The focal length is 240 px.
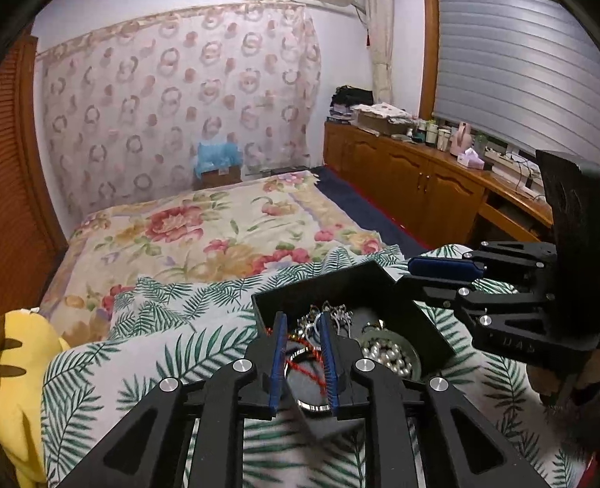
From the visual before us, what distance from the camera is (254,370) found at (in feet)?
0.242

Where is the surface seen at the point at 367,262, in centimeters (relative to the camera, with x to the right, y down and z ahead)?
(6.6, 1.8, 23.2)

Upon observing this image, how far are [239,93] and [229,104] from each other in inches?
4.44

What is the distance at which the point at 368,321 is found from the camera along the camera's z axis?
0.238 m

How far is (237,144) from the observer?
181.9cm

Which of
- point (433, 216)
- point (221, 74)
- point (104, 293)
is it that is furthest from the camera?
point (221, 74)

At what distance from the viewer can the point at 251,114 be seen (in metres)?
1.727

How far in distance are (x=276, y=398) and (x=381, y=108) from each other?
6.223 feet

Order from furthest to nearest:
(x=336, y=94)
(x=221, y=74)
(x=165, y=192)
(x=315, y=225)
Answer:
(x=336, y=94) > (x=165, y=192) > (x=221, y=74) > (x=315, y=225)

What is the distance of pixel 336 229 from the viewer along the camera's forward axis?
923 millimetres

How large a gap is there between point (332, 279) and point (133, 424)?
200 millimetres

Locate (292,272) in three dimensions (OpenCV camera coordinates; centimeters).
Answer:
(-2.2, 8.1, 68.0)

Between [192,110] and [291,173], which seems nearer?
[291,173]

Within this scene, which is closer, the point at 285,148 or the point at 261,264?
the point at 261,264

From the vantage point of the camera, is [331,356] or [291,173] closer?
[331,356]

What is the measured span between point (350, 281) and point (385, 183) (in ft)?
5.045

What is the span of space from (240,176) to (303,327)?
1.772m

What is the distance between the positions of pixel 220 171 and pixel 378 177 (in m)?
1.155

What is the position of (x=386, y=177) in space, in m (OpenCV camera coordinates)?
(0.598, -0.473, 1.573)

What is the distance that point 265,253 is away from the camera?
2.574 feet

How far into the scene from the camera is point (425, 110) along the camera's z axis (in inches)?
59.01

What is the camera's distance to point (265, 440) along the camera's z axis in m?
0.142

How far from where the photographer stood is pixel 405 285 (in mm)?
154
